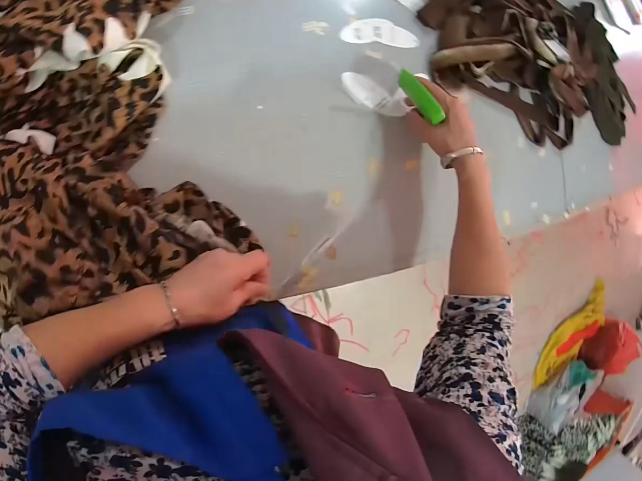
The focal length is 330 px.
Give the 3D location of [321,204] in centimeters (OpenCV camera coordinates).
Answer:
(0.2, -5.0, 45.6)

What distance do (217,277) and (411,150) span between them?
0.337 metres

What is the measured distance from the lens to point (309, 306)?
4.259ft

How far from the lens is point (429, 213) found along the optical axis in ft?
1.652

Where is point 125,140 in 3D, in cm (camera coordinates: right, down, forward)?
(-25.3, -13.4, 37.0)

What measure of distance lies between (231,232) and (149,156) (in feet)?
0.506

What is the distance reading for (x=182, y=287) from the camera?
0.283m

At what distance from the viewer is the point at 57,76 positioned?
0.965 ft

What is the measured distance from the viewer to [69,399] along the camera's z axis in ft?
0.580

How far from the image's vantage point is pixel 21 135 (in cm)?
27.9

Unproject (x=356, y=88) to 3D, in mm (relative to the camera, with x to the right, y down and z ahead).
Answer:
(57, -216, 443)

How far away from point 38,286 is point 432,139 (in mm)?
480

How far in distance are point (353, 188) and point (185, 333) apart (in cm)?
28.9

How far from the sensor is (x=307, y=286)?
1.542ft

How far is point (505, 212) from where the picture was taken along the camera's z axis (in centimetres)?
54.6

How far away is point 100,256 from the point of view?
1.036ft
